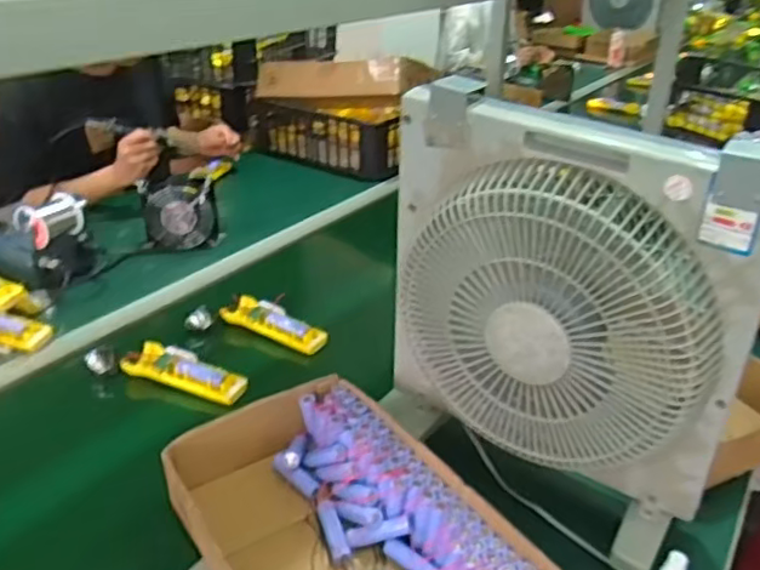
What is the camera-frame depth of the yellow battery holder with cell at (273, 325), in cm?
103.6
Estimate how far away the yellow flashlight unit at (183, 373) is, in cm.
92.3
